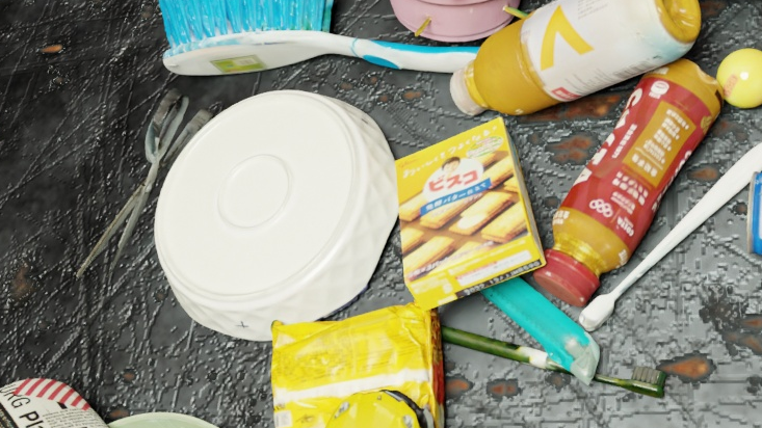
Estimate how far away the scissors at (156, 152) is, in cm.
74.7
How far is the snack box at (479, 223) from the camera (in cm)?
65.1
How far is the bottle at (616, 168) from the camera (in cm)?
63.3
